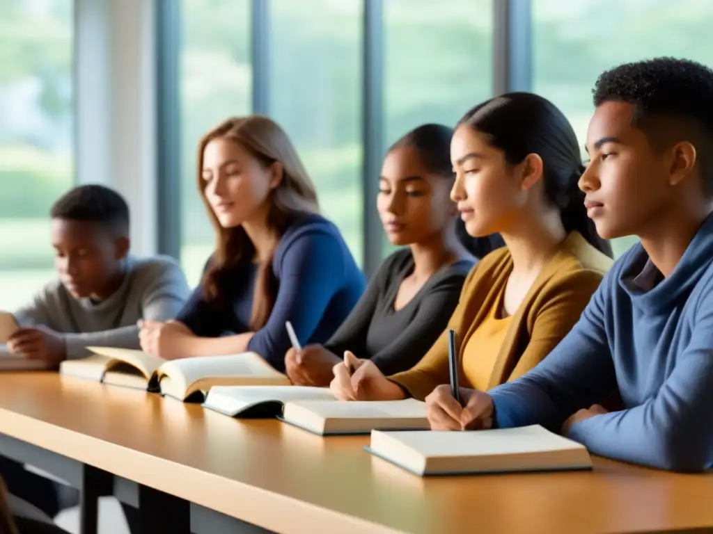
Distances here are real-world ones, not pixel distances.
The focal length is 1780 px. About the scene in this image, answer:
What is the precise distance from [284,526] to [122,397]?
5.39 feet

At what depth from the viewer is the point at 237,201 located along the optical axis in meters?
4.54

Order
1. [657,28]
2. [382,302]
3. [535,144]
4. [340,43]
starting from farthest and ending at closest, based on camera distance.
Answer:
[340,43] → [657,28] → [382,302] → [535,144]

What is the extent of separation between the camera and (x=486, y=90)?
5921mm

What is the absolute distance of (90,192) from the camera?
5.24 metres

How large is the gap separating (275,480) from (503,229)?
112 centimetres

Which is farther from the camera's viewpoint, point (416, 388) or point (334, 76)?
point (334, 76)

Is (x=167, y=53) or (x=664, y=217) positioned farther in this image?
(x=167, y=53)

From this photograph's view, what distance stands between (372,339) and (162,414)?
2.92 ft

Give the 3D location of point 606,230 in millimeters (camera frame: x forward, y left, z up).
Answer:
(2595, -366, 53)

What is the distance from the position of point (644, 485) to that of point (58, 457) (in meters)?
1.47

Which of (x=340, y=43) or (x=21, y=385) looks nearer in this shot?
(x=21, y=385)

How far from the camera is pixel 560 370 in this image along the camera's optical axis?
9.12ft

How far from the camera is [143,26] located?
8.55 m

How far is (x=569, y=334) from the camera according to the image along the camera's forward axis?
285cm

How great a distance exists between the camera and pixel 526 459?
228 cm

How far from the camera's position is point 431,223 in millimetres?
3857

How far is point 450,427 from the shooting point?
2.58 metres

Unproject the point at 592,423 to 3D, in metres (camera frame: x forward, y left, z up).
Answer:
(2.51, -0.33, -0.22)

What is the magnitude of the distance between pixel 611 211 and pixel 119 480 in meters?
1.03

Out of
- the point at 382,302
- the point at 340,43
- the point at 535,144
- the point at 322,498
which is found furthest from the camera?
the point at 340,43

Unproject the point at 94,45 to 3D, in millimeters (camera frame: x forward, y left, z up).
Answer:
(8720, 1287, 1089)

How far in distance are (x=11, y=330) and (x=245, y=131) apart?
0.82m
